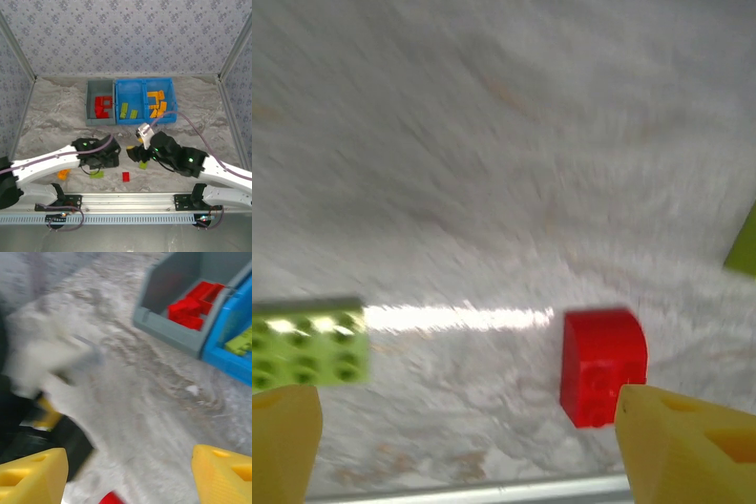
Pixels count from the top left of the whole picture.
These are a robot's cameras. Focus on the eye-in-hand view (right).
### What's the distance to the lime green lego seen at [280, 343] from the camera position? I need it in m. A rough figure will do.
about 0.16 m

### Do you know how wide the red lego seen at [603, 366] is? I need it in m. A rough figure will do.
about 0.04 m

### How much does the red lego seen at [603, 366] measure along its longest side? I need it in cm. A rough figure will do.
about 5 cm

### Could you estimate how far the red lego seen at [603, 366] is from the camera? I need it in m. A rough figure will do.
about 0.18 m

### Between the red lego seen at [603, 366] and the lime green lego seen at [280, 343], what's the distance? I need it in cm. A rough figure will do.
about 13 cm

